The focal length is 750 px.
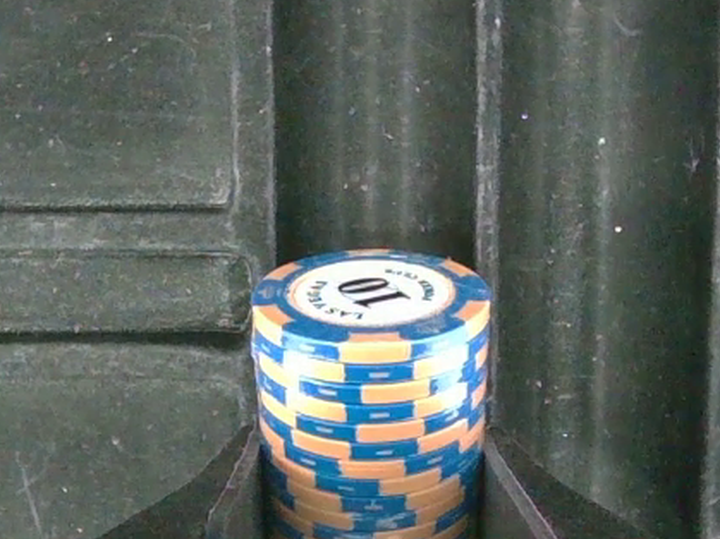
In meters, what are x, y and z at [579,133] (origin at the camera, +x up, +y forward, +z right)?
(0.031, 0.165, 0.049)

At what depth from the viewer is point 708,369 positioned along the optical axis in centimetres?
14.9

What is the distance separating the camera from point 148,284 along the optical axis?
16.4 cm

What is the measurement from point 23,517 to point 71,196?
7.3 centimetres

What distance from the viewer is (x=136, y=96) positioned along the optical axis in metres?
0.164

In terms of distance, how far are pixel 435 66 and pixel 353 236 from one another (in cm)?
4.1

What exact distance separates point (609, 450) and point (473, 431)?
7.0 centimetres

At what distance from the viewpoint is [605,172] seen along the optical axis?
0.166 meters

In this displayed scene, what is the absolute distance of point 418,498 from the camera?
0.110 metres

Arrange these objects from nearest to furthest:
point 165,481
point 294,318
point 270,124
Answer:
point 294,318 < point 270,124 < point 165,481

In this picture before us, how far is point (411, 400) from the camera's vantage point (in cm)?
10.6

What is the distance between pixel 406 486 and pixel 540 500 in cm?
2.2

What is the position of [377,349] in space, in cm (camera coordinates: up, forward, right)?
(-1.1, 10.3, 0.2)

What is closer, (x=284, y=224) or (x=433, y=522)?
(x=433, y=522)

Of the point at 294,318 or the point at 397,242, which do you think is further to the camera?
the point at 397,242

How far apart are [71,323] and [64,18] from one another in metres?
0.066

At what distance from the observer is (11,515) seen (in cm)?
17.1

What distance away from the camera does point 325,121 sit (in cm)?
16.0

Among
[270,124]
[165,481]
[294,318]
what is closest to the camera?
[294,318]

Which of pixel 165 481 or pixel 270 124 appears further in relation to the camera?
pixel 165 481

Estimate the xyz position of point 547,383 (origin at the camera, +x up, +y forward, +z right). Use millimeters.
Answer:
(-26, 168, 43)

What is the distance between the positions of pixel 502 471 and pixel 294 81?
0.089 m

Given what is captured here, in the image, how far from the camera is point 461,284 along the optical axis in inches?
4.79
